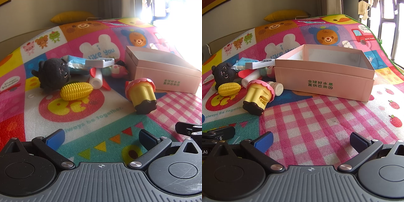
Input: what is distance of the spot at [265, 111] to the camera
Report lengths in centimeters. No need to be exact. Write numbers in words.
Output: twenty centimetres
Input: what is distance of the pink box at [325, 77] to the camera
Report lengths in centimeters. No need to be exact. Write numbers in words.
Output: twenty-one centimetres
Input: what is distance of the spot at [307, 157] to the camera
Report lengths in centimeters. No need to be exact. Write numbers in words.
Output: thirteen centimetres
